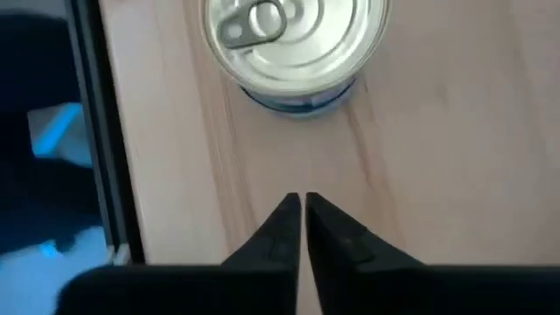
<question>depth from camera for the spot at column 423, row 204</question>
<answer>0.188 meters.</answer>
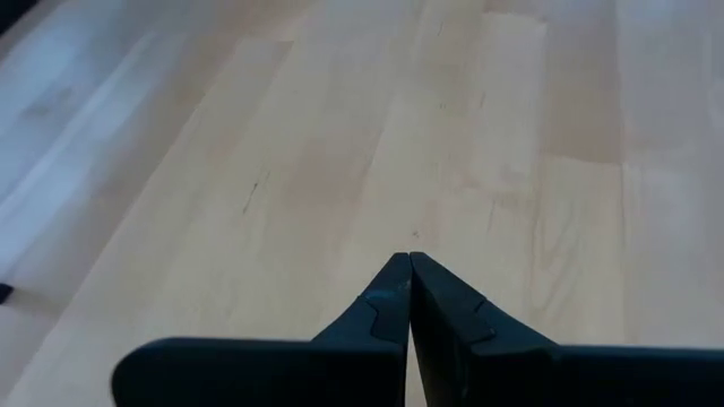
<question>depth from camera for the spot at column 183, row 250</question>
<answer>0.209 meters.</answer>
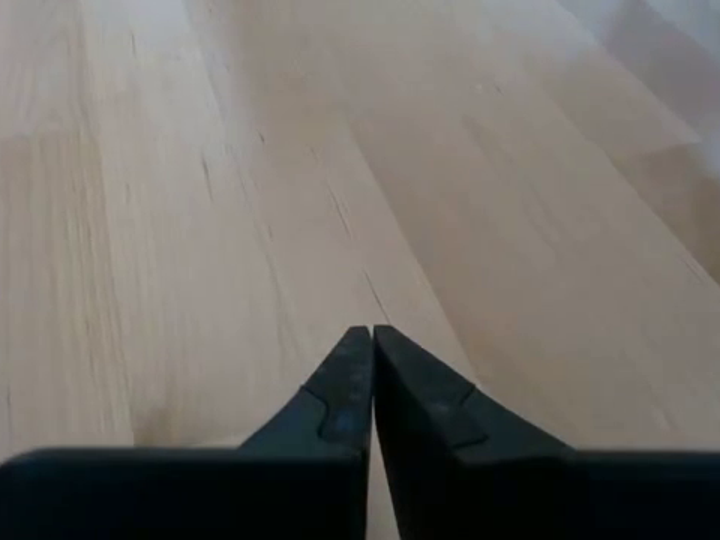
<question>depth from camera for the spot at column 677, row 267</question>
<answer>0.173 meters.</answer>
